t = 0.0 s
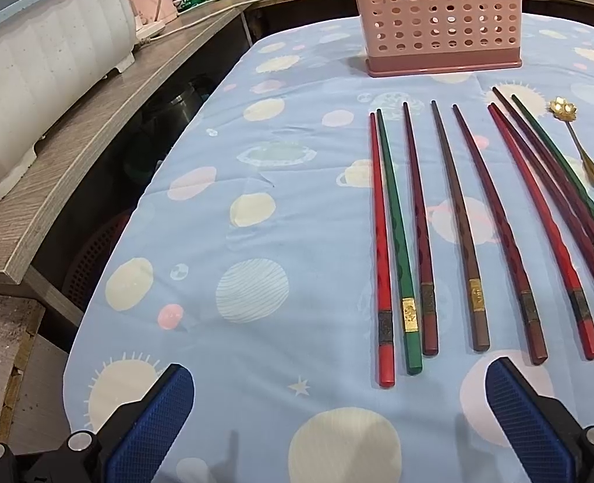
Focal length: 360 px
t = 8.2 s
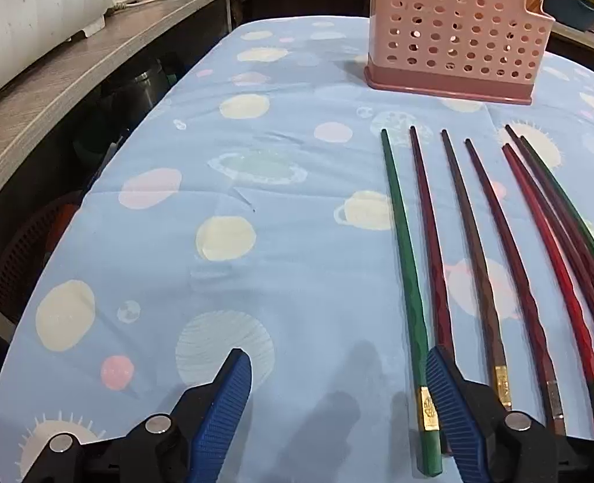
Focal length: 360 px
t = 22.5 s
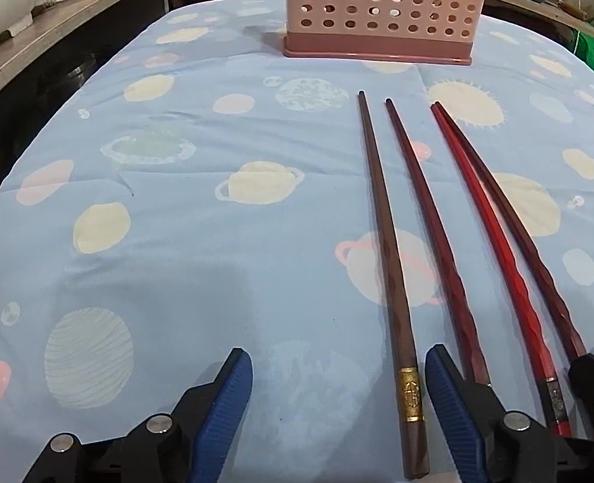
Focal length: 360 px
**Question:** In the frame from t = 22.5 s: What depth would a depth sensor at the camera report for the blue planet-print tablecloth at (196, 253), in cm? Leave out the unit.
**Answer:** 15.7

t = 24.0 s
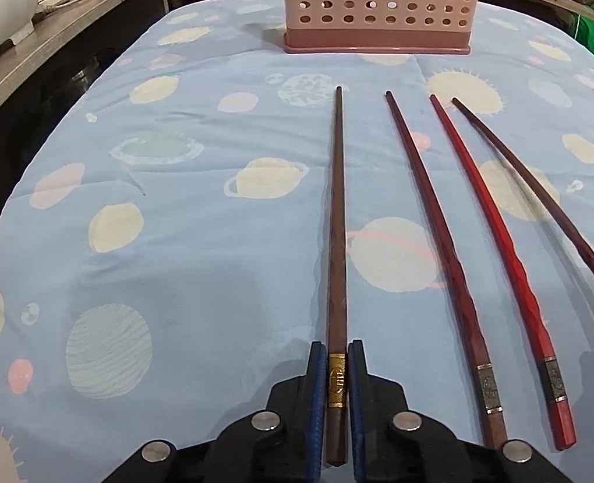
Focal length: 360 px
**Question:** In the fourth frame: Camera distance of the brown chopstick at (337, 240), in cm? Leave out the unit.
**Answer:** 15.9

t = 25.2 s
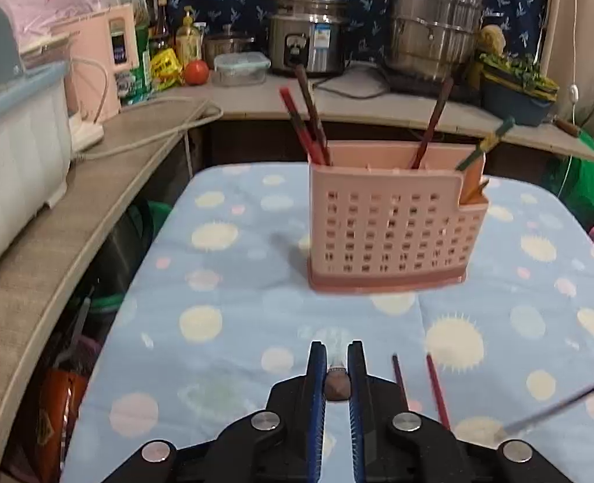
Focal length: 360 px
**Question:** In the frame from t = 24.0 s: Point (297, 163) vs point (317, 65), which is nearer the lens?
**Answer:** point (297, 163)

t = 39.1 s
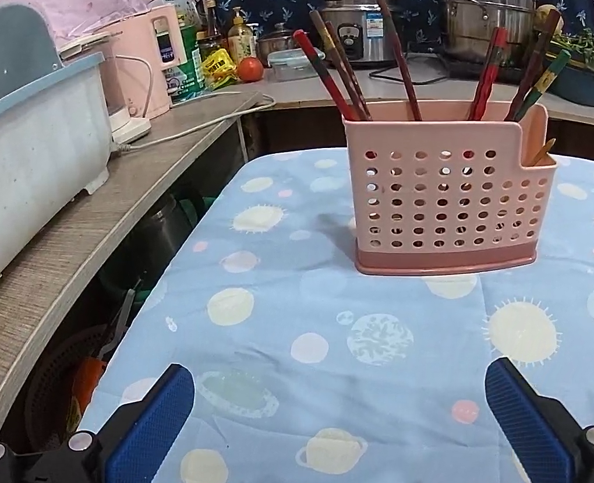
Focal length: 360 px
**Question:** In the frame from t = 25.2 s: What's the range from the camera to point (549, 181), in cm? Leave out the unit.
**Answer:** 92.9

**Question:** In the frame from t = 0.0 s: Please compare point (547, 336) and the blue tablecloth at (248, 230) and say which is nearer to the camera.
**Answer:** point (547, 336)

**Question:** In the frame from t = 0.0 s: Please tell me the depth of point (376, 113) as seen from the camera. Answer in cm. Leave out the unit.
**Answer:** 30.5

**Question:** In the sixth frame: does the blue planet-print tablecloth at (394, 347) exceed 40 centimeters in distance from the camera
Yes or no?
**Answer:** no

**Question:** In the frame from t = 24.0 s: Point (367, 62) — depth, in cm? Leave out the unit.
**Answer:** 27.3

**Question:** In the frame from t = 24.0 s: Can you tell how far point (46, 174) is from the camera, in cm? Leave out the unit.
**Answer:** 21.9

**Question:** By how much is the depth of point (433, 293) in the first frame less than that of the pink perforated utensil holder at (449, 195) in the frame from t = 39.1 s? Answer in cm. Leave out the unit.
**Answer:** 8.7

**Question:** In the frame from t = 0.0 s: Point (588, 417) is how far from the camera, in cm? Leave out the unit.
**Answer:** 10.9

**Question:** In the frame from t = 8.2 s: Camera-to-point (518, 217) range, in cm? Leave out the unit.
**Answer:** 20.3

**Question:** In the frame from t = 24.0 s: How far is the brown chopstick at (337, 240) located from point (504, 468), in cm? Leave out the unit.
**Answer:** 11.9

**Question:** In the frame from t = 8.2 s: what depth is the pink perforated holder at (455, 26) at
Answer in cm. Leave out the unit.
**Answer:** 26.0

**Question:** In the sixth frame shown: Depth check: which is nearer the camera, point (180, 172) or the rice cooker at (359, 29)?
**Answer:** point (180, 172)

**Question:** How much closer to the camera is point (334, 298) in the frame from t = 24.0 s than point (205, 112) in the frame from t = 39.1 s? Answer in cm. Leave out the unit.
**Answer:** 50.9

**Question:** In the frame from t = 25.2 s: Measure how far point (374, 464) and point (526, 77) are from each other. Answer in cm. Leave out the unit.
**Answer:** 95.3

